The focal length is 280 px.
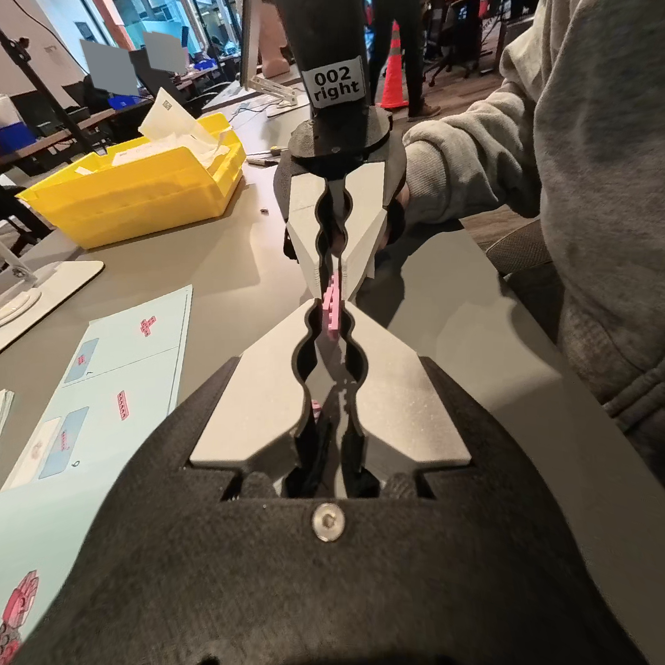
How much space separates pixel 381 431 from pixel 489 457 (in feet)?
0.08

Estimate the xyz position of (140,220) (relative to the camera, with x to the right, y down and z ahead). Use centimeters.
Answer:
(-30.9, -18.1, 44.9)

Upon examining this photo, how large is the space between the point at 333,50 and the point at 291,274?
17.7 centimetres

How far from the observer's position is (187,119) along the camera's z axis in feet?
1.62

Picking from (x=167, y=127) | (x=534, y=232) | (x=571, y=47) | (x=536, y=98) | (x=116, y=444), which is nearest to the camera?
(x=571, y=47)

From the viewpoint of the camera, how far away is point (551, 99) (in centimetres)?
15.5

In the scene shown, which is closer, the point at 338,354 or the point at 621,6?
the point at 621,6

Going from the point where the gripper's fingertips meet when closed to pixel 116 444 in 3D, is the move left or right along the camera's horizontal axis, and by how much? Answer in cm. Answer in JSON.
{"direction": "left", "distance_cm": 15.8}

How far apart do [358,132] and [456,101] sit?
3.72m

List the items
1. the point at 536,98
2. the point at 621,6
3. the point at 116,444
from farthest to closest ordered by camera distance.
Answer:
the point at 536,98 → the point at 116,444 → the point at 621,6

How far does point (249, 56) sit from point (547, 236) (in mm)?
1073

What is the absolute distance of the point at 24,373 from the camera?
0.946 ft

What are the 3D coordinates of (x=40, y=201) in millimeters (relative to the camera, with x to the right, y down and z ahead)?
(-438, -196, 417)

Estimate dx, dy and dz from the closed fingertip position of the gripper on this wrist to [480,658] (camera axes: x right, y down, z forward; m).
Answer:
(0.019, 0.058, -0.115)

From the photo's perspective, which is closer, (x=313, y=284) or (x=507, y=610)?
(x=507, y=610)

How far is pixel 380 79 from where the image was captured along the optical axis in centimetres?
355.1

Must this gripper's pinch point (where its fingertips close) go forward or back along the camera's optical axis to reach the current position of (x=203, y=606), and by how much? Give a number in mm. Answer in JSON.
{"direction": "back", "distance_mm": 111}

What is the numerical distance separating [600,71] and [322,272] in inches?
6.21

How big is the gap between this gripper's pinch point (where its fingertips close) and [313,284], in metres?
0.02

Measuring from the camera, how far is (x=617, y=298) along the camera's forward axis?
143 millimetres

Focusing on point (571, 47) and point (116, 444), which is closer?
point (571, 47)

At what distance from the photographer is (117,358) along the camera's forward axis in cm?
26.9

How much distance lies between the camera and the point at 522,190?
272mm

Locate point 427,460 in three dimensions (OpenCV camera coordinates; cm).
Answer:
(2.2, 3.0, 6.4)

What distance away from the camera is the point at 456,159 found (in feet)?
0.81

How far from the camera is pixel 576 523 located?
12.3 cm

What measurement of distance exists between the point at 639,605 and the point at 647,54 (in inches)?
8.40
